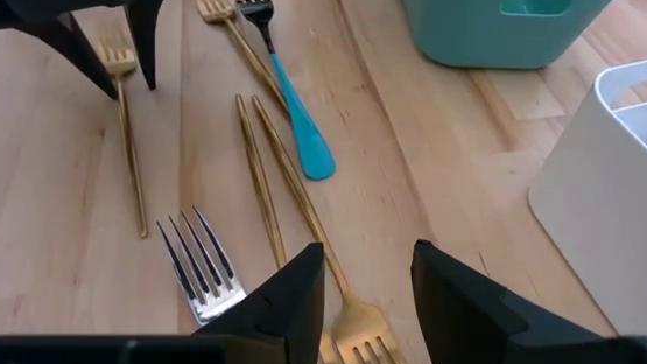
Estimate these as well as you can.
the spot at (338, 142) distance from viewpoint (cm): 24.7
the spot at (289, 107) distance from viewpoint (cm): 25.6
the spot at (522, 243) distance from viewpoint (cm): 20.9
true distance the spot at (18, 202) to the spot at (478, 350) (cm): 24.4
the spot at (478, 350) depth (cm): 6.6
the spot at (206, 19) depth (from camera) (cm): 31.5
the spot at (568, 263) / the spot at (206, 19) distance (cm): 31.2
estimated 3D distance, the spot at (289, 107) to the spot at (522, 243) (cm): 16.6
